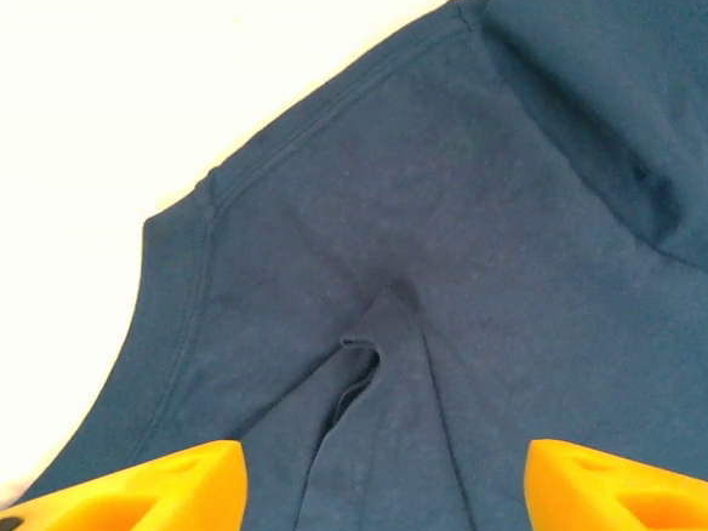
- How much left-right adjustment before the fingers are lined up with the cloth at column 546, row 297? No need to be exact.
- 7 centimeters to the right
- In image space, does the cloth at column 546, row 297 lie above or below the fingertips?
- above
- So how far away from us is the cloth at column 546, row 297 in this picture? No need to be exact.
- 20 centimeters
